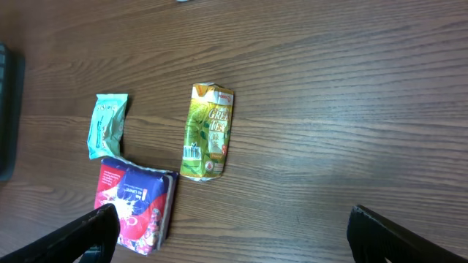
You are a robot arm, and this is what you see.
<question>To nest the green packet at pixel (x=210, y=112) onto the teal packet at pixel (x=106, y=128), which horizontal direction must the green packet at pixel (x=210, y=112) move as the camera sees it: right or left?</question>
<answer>Left</answer>
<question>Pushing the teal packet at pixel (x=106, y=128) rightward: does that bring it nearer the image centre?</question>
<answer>Yes</answer>
